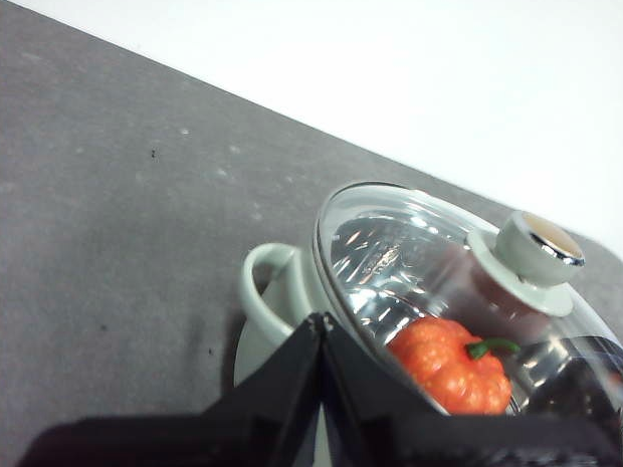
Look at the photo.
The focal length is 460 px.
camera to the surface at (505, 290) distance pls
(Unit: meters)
0.247 m

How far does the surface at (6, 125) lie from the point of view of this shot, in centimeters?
42.7 cm

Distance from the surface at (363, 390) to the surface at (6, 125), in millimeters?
466 mm

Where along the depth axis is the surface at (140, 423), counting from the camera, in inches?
2.2 in

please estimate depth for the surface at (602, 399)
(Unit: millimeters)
301 mm

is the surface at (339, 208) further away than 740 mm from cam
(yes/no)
no

